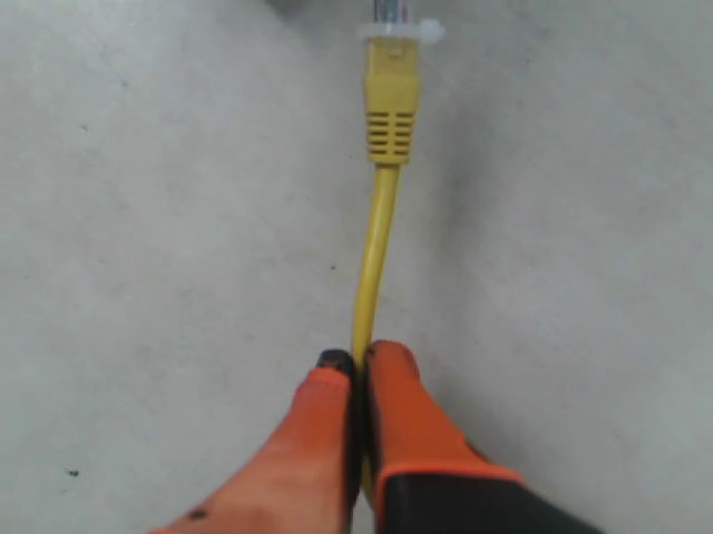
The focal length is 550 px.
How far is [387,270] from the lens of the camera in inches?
6.45

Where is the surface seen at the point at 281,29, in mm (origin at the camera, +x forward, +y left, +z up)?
(170, 23, 66)

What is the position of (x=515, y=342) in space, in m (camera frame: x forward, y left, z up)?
(0.159, -0.046, -0.028)

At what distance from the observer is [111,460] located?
0.174 m

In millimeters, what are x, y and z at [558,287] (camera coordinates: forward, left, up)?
(158, -58, -12)

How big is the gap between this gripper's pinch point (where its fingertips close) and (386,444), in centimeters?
4.0

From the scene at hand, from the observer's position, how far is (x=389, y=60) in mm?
109

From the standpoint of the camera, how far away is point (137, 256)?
17.4 cm

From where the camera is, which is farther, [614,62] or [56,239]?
[56,239]

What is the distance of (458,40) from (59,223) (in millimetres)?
137

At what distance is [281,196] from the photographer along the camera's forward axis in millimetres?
169

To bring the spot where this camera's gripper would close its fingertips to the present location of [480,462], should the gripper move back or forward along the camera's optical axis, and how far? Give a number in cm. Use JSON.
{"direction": "back", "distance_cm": 4.3}

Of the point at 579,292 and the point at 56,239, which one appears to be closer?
the point at 579,292

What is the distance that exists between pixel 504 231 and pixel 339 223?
4.9 cm

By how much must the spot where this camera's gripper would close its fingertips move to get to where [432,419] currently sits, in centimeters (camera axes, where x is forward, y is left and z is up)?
(-3.2, -1.1, 0.5)

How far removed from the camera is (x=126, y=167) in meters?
0.175

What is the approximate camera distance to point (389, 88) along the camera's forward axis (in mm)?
109

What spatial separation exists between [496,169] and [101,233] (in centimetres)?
12.4

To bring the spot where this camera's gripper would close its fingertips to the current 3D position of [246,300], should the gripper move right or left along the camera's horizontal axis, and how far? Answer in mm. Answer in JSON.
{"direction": "left", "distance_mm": 35}

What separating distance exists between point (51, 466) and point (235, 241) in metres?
0.093

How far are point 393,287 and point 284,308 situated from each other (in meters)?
0.034

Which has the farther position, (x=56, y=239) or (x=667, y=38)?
(x=56, y=239)

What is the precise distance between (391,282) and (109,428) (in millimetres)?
100

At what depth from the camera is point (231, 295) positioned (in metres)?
0.170

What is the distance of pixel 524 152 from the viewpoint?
160 millimetres
